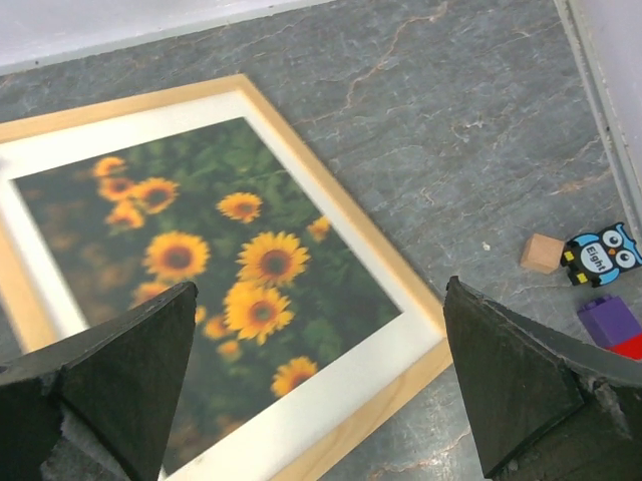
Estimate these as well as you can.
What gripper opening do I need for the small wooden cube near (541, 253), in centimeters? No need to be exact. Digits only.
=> 3
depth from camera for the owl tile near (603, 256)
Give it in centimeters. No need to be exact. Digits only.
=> 43
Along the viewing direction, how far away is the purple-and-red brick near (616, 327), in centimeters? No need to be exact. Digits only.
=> 40
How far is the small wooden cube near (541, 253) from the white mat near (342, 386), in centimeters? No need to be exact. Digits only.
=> 24
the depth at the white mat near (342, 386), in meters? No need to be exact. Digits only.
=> 0.41
